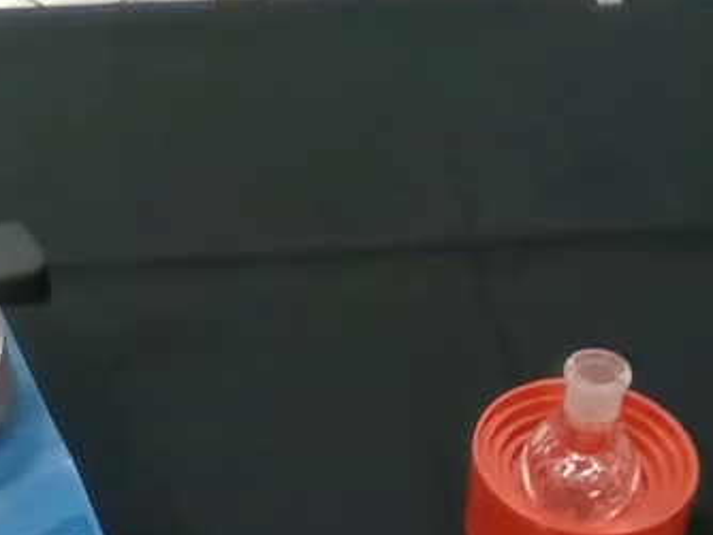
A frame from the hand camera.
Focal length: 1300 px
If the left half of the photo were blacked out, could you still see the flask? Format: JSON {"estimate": "yes"}
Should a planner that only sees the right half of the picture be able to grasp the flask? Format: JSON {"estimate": "yes"}
